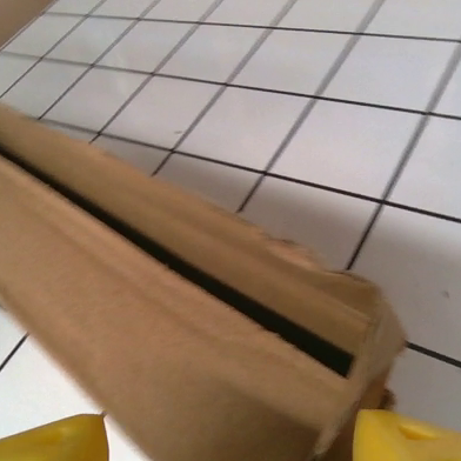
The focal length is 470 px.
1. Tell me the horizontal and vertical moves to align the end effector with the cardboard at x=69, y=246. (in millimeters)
left 59, then up 1
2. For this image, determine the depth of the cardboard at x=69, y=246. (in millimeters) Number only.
176
